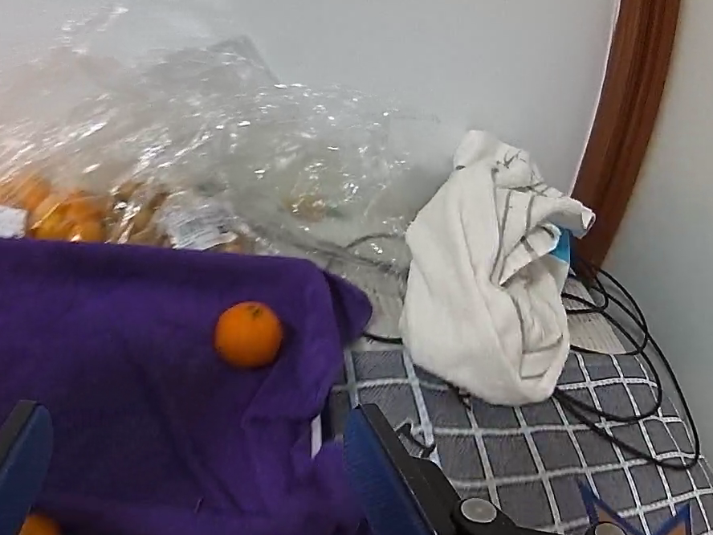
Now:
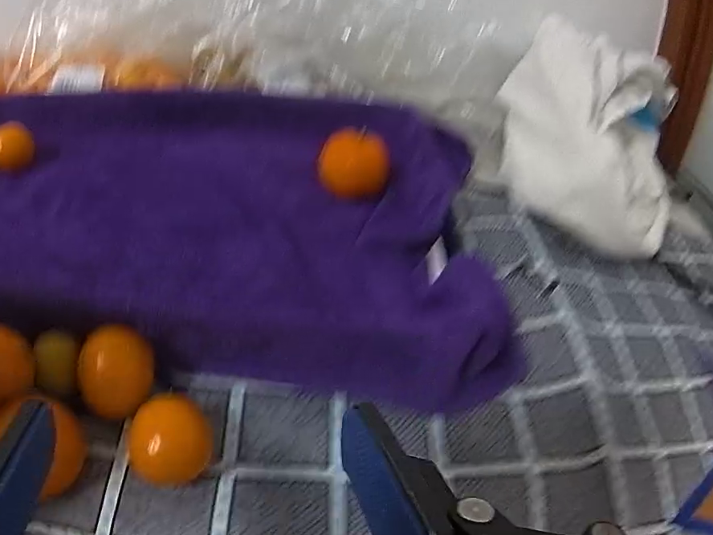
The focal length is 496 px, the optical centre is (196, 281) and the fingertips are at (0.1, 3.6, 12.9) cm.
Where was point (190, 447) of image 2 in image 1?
out of view
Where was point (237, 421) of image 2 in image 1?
out of view
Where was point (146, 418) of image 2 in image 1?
out of view
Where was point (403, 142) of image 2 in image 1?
[300, 302]
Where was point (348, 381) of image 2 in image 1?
out of view
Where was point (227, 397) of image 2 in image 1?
out of view
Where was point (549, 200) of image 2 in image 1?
[437, 364]
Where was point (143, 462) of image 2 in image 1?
out of view
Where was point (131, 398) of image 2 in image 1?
out of view
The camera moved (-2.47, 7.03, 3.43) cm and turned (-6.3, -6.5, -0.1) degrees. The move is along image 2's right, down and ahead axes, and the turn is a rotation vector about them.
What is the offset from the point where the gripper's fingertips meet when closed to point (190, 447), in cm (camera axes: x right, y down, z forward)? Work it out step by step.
In image 1: out of view, so can't triangulate
Depth by eye: about 16.8 cm
Right of the camera: about -0.2 cm
Down from the camera: about 5.8 cm
Offset = (right, down, depth) - fingertips = (-0.2, 5.8, 16.8) - (0.1, 3.6, 12.9) = (-0.3, 2.2, 3.9) cm
Would closing now pinch that exact spot? no
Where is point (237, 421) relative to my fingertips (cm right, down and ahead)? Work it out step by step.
In image 1: out of view, so can't triangulate
Depth by eye: about 19.8 cm
Right of the camera = (x - centre x) * depth / focal length = (237 - 196) * 19.8 / 496 = 1.6 cm
Down from the camera = (y - centre y) * depth / focal length = (421 - 281) * 19.8 / 496 = 5.6 cm
Offset = (right, down, depth) - fingertips = (1.6, 5.6, 19.8) - (0.1, 3.6, 12.9) = (1.5, 2.0, 6.9) cm
Would closing now pinch that exact spot? no
